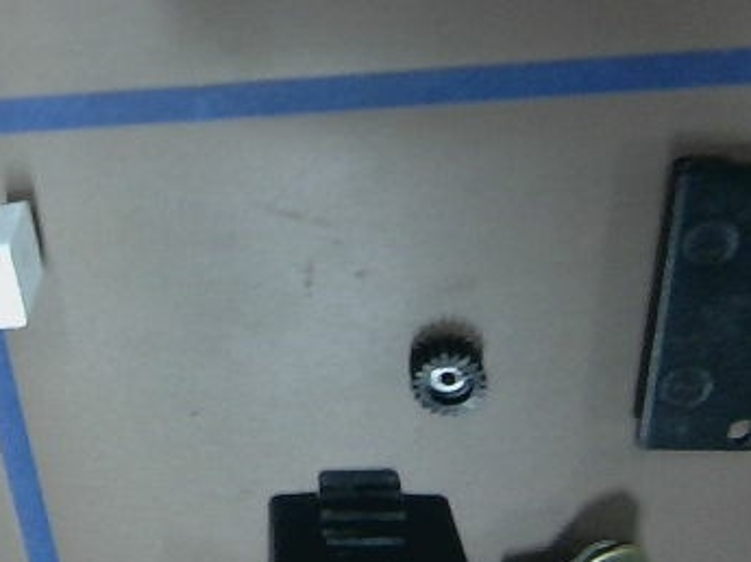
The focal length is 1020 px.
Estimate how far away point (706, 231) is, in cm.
26.7
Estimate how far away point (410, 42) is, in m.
0.259
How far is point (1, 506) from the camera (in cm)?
32.4
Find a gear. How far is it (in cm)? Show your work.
Position in the image: (445, 353)
Opposite edges: (448, 323), (448, 412)
Apparent size = 412 - 323 = 89 px
True size ~ 2.5 cm
Distance from the camera = focal length * true size / apparent size = 1020 * 2.5 / 89 = 28.7 cm
